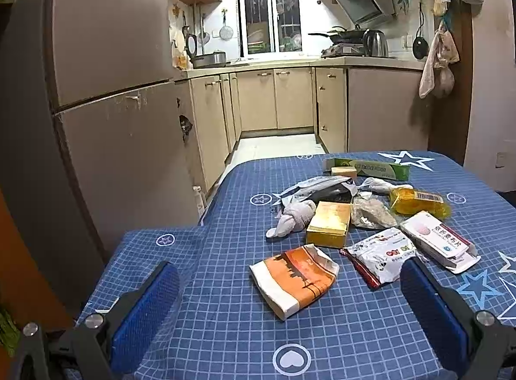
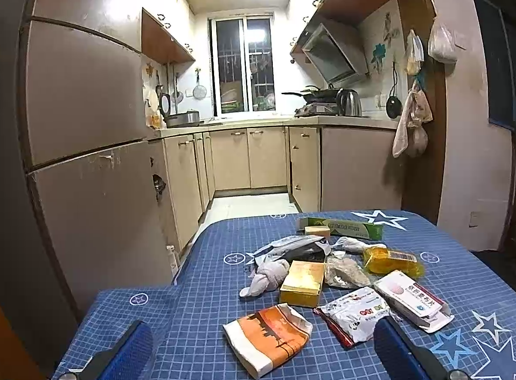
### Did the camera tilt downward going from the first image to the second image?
no

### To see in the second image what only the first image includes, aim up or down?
down

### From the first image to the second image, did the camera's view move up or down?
up

